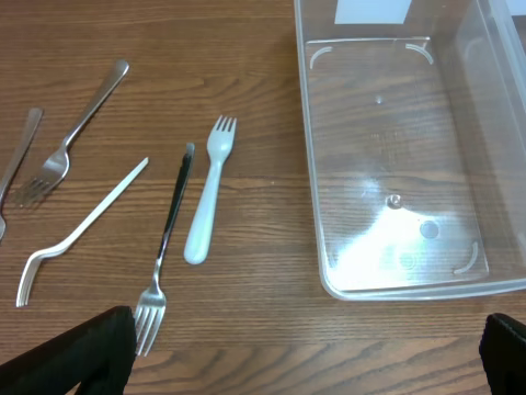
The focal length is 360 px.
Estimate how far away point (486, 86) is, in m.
0.34
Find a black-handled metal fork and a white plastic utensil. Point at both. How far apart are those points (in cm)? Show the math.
Black-handled metal fork: pixel (151, 301), depth ≈ 31.5 cm
White plastic utensil: pixel (219, 144), depth ≈ 36.2 cm
Gap across the image ≈ 15.4 cm
Depth gap = 36.2 − 31.5 = 4.7 cm
Total distance = √(gap across the image² + depth gap²) = √(15.4² + 4.7²) = 16.1 cm
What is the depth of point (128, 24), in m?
0.42
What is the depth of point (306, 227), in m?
0.35
